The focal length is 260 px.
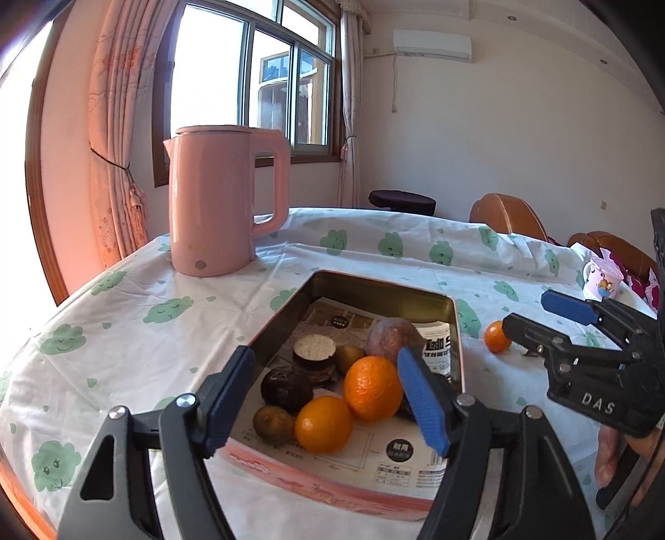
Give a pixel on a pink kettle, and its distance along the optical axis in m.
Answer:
[220, 208], 0.316 m

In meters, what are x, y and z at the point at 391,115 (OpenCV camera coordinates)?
(0.661, -1.684, 2.061)

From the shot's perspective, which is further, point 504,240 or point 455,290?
point 504,240

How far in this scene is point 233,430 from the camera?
147mm

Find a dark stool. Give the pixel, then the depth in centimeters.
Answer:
(401, 202), 192.6 centimeters

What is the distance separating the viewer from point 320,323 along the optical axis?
0.855ft

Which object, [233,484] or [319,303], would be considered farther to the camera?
[319,303]

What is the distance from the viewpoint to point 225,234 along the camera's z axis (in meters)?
0.333

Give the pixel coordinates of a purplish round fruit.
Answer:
(393, 335)

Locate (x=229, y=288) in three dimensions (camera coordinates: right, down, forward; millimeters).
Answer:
(-124, 6, 313)

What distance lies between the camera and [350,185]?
7.378ft

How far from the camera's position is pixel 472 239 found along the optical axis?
41.6 cm

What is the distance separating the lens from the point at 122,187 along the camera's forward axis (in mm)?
593

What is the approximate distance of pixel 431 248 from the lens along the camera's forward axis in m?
0.410

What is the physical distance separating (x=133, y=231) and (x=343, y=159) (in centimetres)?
197.1

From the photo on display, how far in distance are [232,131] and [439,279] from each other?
14.22 inches

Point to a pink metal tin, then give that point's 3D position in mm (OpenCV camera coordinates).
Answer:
(387, 293), at (64, 9, 257)

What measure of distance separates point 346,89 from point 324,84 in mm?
210

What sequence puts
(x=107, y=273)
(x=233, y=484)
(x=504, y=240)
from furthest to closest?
(x=504, y=240) > (x=107, y=273) > (x=233, y=484)

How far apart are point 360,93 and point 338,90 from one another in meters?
0.204

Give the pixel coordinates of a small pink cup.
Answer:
(603, 278)

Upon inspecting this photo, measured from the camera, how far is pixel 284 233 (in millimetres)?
434
